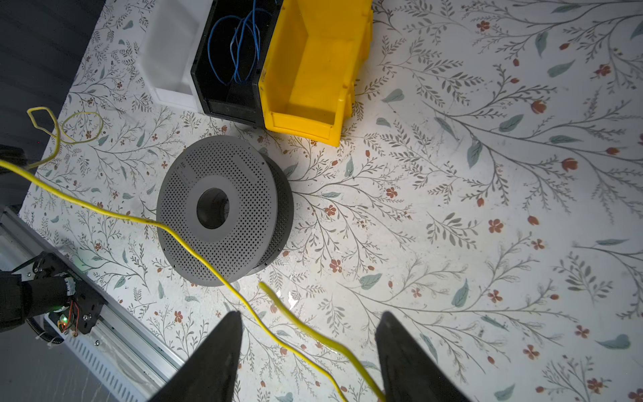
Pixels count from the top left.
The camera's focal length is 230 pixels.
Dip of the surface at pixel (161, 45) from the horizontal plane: 86°
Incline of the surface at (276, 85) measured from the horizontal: 90°
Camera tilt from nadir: 14°
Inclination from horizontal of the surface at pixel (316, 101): 2°
